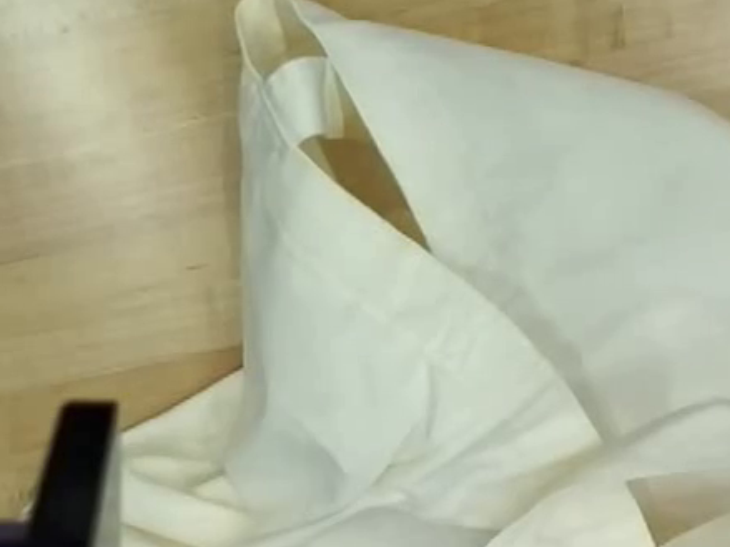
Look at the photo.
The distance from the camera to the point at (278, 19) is 41.7 cm.
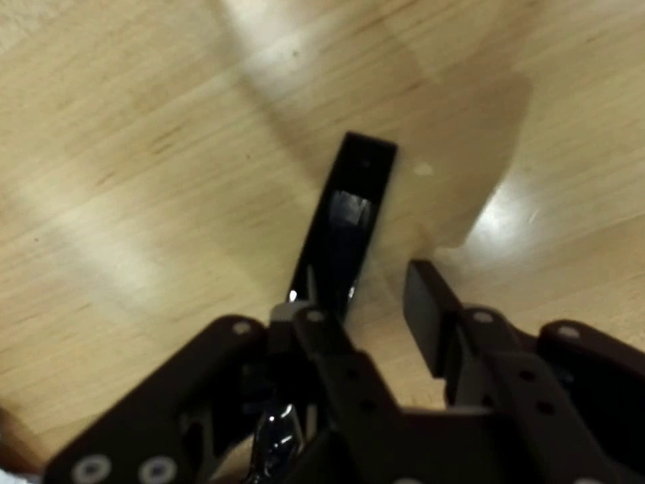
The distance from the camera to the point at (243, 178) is 15.7 cm.
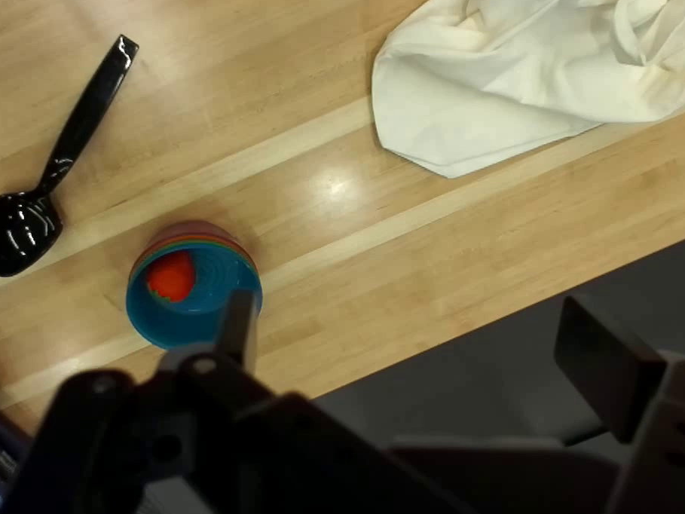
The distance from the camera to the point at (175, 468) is 11.1 cm.
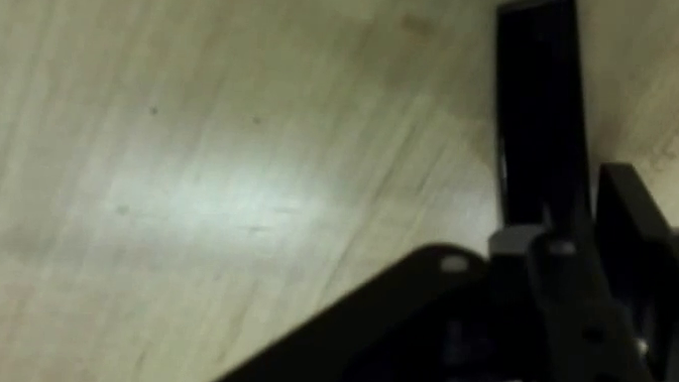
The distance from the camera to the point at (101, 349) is 18.0 cm.
